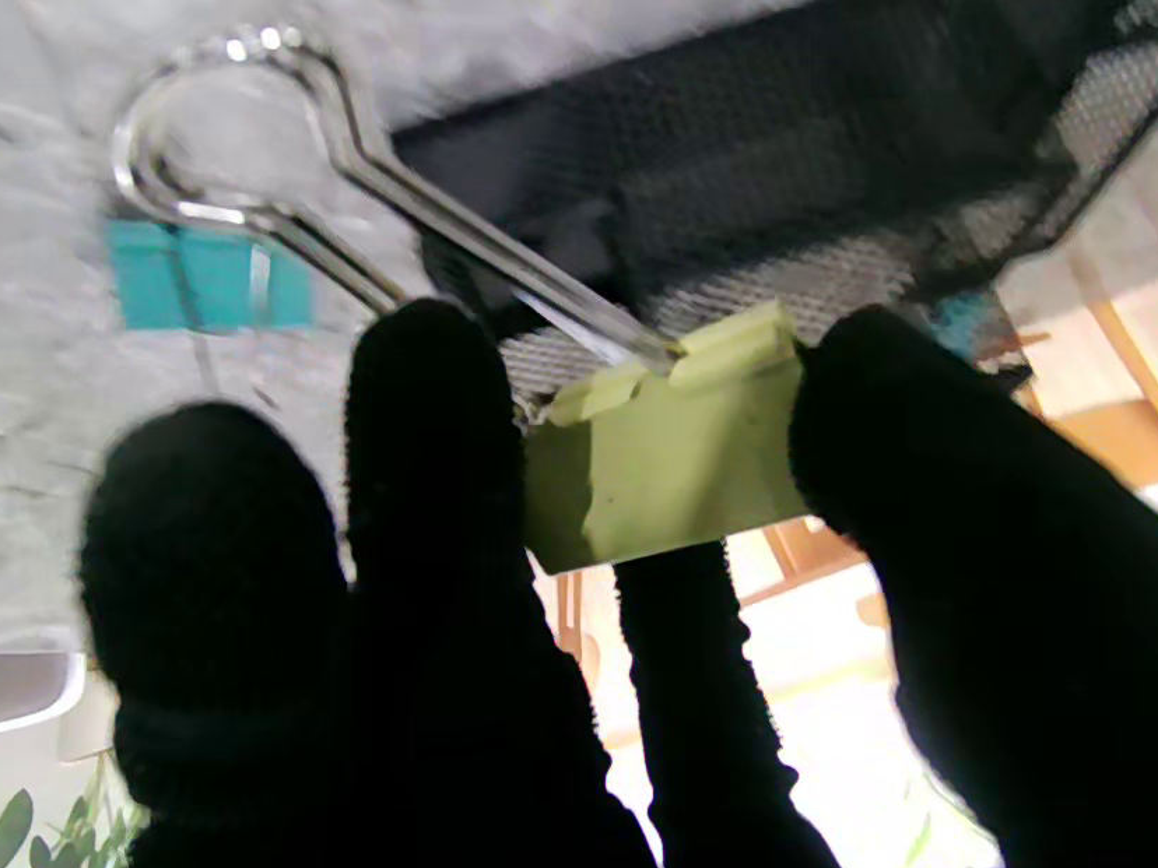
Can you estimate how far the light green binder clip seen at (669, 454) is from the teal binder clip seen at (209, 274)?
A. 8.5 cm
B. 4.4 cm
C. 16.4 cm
C
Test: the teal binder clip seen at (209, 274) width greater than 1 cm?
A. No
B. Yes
B
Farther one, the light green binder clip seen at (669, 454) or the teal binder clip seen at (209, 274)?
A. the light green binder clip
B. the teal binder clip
B
